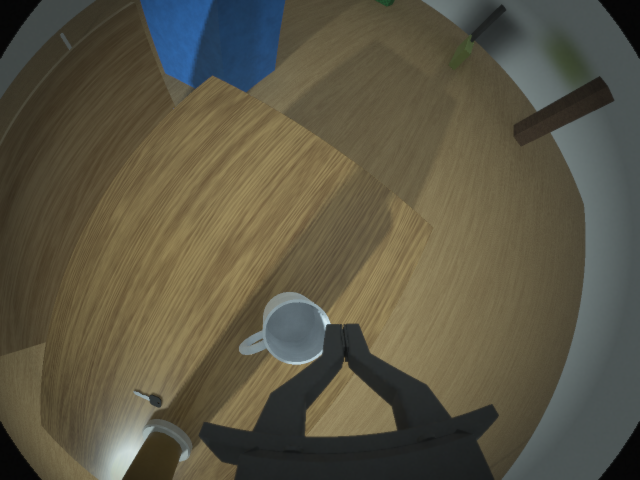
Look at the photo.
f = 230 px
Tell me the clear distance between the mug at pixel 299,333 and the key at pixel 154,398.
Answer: 19 cm
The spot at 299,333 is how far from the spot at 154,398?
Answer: 27 cm
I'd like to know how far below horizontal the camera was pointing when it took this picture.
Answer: 75°
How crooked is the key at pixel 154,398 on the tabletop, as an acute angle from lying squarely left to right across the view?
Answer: 14°
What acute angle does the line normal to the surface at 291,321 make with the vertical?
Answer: 0°
